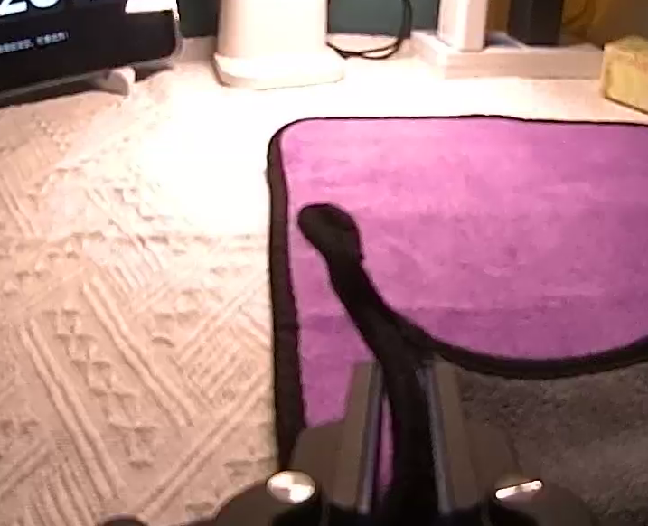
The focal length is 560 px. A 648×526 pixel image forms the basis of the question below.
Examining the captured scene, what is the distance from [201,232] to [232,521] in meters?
0.191

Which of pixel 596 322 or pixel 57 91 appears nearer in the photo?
pixel 596 322

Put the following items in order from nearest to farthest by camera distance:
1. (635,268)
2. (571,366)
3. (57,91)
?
(571,366) < (635,268) < (57,91)

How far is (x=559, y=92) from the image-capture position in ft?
1.424

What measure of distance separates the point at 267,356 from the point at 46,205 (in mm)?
160

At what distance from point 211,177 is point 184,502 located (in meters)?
0.189

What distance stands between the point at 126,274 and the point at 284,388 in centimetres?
9.3

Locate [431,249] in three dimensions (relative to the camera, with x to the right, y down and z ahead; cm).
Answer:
(4.7, -0.6, 23.8)

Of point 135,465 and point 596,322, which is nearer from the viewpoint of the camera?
point 135,465

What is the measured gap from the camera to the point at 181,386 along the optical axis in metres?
0.181

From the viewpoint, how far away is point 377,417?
0.100m

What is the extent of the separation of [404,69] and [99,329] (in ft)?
1.180

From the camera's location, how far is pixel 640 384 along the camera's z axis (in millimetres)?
157

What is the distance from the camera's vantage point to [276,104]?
382mm

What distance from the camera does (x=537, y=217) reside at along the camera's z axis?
26.1 centimetres

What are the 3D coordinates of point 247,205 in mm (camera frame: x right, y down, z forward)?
(-38, -28, 272)

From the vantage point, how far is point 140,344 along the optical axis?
19.5 centimetres

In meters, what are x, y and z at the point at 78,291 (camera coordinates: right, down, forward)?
(-0.103, 0.012, 0.216)

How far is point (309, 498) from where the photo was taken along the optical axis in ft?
0.256

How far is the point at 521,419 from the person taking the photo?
150mm

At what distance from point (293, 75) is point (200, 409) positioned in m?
0.307

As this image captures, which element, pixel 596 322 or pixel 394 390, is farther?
pixel 596 322

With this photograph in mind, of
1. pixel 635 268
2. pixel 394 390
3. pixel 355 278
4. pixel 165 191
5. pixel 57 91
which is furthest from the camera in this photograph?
pixel 57 91
